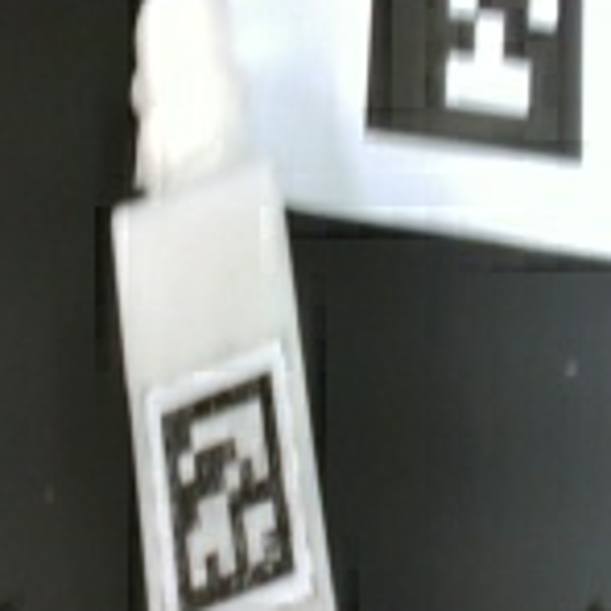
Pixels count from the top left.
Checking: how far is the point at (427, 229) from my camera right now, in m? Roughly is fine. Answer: 0.15 m
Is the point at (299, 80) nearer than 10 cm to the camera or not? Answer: no
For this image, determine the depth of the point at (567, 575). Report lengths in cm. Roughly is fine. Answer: 14 cm
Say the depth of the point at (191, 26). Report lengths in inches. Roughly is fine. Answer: 5 in
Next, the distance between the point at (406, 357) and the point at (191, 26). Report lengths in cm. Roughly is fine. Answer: 6 cm
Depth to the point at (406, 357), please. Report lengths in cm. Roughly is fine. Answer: 14 cm
